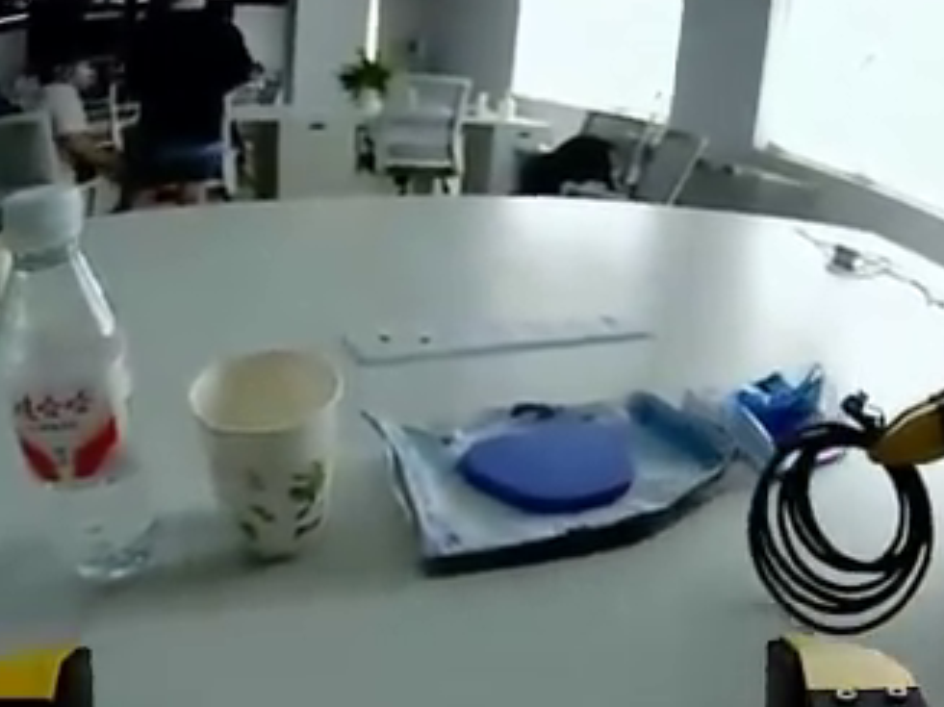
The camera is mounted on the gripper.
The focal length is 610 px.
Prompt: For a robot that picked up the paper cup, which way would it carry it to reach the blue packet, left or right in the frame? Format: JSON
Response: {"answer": "right"}

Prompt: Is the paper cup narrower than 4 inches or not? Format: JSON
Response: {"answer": true}

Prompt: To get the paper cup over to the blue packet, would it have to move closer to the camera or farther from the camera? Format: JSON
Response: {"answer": "farther"}

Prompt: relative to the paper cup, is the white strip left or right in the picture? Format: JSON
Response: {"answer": "right"}

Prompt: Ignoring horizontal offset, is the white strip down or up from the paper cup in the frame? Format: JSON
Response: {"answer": "up"}

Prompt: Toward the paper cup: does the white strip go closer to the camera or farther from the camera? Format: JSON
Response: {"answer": "closer"}

